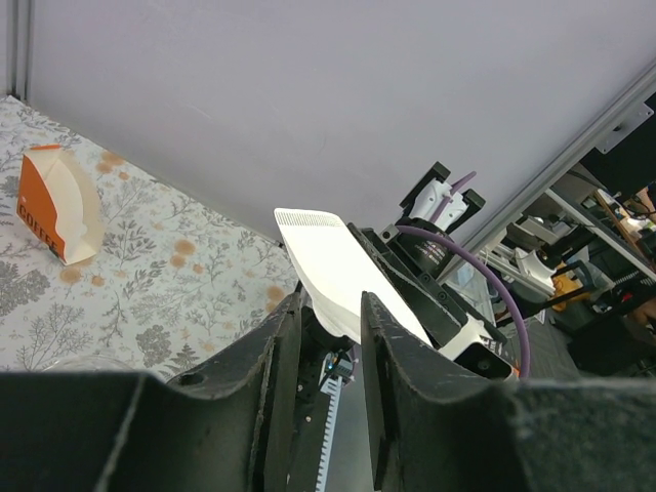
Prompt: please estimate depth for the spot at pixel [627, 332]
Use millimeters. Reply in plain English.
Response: The spot at pixel [627, 332] sits 2862 millimetres from the camera.

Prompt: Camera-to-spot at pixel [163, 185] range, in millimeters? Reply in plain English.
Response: The camera is separated from the spot at pixel [163, 185] by 872 millimetres.

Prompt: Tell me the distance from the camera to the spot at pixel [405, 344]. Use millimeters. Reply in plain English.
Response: The spot at pixel [405, 344] has a depth from the camera of 93 millimetres.

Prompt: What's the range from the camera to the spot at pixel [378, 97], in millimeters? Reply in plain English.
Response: The scene depth at the spot at pixel [378, 97] is 769 millimetres.

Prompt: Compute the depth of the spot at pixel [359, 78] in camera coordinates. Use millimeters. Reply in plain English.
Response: The range from the camera to the spot at pixel [359, 78] is 752 millimetres.

